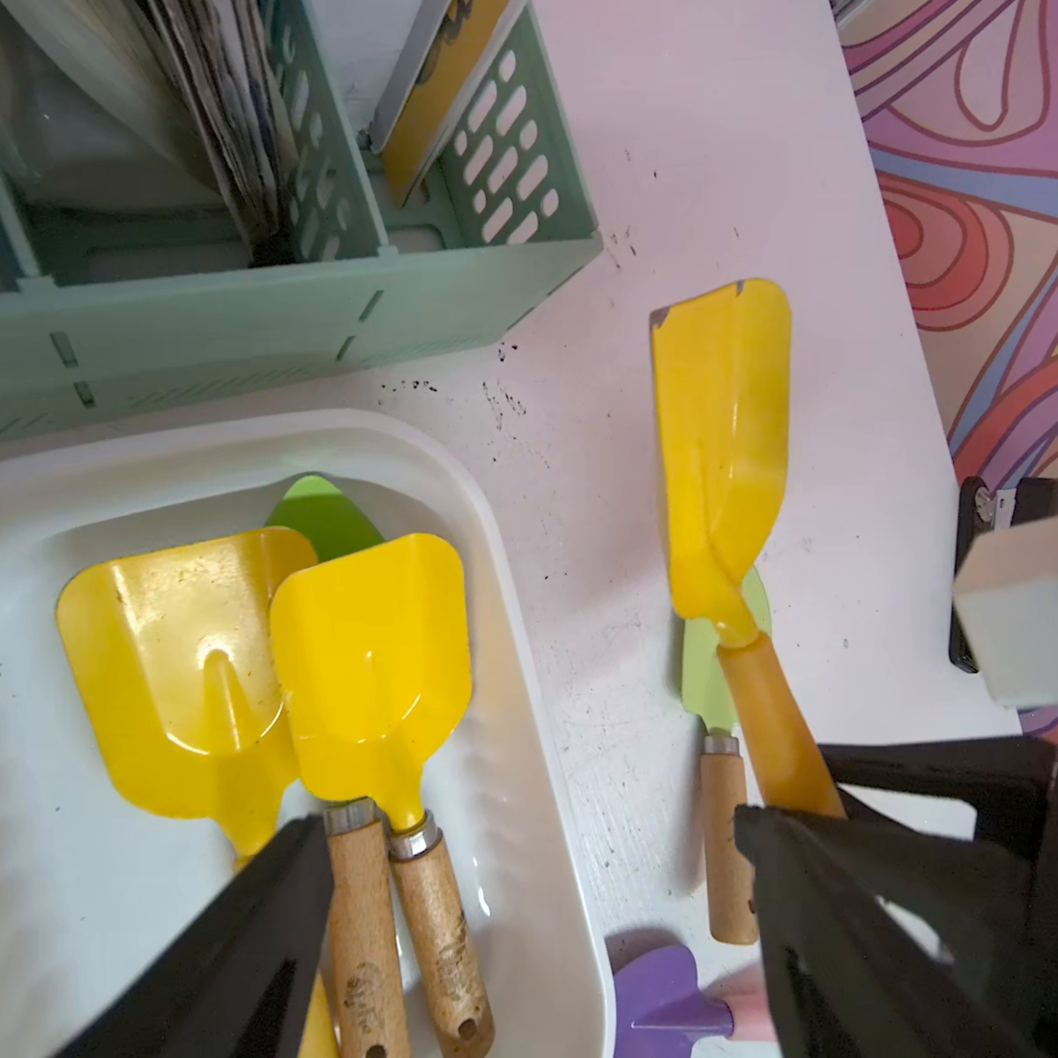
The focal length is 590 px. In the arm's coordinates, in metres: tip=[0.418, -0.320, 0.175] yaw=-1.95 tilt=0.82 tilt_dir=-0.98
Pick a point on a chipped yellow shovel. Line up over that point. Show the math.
Chipped yellow shovel: at (719, 336)
Where the gripper would land: (340, 737)
Offset right in the picture ~ 0.073 m
Offset up in the picture ~ 0.111 m
Picture right, in the arm's axes = (cos(yaw), sin(yaw)) = (cos(-1.95), sin(-1.95)) = (-0.370, -0.929)
Picture up, in the arm's axes = (-sin(yaw), cos(yaw)) = (0.929, -0.370)
Move = offset right * picture right + offset up * picture up = 0.073 * (-0.370, -0.929) + 0.111 * (0.929, -0.370) = (0.076, -0.109) m
New position = tip + move = (0.418, -0.320) + (0.076, -0.109) = (0.494, -0.429) m
Distance to move = sqrt(0.076**2 + (-0.109)**2) = 0.133 m
Already lined up (within 0.02 m)? 0.133 >= 0.02, so no
